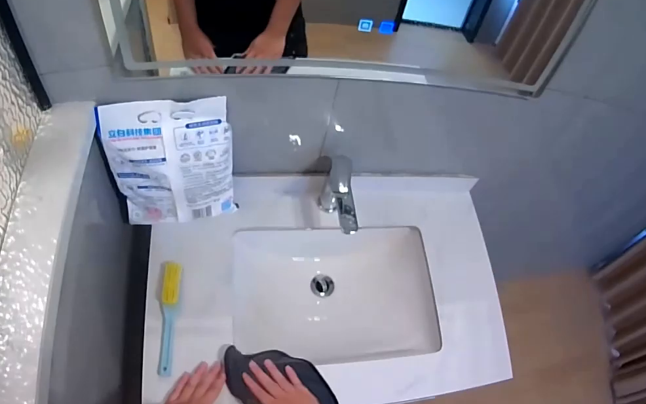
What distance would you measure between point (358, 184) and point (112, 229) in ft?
1.843

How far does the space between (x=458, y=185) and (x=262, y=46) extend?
668 millimetres

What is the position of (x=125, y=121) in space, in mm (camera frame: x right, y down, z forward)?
(-346, -148, 645)

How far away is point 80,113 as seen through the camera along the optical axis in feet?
1.931

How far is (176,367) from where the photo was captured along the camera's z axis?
0.678 m

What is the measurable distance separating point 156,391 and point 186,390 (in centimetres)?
5.8

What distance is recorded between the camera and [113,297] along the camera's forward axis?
77.4 centimetres

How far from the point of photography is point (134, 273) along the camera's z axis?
90.3cm

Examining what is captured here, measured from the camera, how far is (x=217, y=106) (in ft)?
2.217

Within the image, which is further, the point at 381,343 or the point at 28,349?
the point at 381,343

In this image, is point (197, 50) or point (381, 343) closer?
point (381, 343)

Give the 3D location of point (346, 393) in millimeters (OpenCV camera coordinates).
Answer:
(61, 382, 753)

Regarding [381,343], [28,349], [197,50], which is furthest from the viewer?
[197,50]

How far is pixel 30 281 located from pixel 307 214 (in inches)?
23.52

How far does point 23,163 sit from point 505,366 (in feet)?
3.426

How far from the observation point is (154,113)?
652mm

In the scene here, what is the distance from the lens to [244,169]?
86.8cm

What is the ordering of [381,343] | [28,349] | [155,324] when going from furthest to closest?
[381,343] → [155,324] → [28,349]

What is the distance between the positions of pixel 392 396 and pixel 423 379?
0.076 metres

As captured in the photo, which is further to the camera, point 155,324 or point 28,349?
point 155,324

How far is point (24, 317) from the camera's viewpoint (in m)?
0.491

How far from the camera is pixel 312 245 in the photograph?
0.939 metres

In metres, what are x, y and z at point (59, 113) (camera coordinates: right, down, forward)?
(-0.446, -0.161, 0.577)
